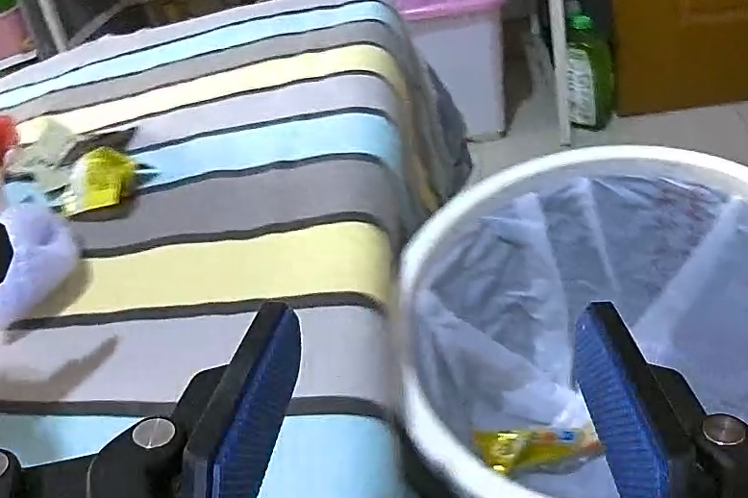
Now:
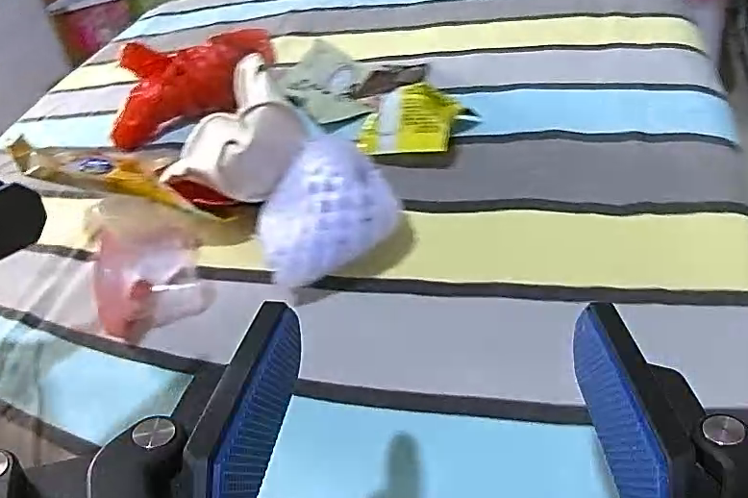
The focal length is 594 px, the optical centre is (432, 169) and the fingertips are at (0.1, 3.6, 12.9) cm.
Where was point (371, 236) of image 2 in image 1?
[40, 281]
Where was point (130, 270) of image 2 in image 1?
out of view
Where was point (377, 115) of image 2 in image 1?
[74, 181]
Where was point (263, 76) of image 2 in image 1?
out of view
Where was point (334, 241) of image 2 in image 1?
[13, 291]
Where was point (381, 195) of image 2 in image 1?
[46, 248]
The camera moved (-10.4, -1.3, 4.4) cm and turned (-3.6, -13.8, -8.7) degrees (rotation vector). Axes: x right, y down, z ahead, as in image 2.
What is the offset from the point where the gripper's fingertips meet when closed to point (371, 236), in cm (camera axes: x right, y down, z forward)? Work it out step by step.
In image 1: (40, 281)
Lens distortion: too large to triangulate
Estimated depth ≈ 22.4 cm
Right of the camera = (x - centre x) × depth / focal length = (371 - 432) × 22.4 / 594 = -2.3 cm
Down from the camera = (y - centre y) × depth / focal length = (236 - 169) × 22.4 / 594 = 2.5 cm
From the fingertips = (right, down, depth) - fingertips = (-2.3, 2.5, 22.4) - (0.1, 3.6, 12.9) = (-2.4, -1.1, 9.5) cm
Between the fingers? no
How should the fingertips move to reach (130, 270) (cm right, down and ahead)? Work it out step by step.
In image 1: out of view, so can't triangulate
Estimated depth ≈ 23.7 cm
Right of the camera ≈ -13.4 cm
Down from the camera ≈ 4.5 cm
From the fingertips = (right, down, depth) - fingertips = (-13.4, 4.5, 23.7) - (0.1, 3.6, 12.9) = (-13.5, 0.9, 10.8) cm
Between the fingers? no
